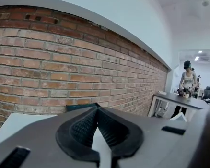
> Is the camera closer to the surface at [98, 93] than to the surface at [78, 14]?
No.
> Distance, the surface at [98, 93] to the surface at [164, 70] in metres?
2.183 m.
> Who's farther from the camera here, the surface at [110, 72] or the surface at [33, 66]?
The surface at [110, 72].
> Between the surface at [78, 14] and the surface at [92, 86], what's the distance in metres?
0.518 m.
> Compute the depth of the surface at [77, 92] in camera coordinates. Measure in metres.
0.500 m.
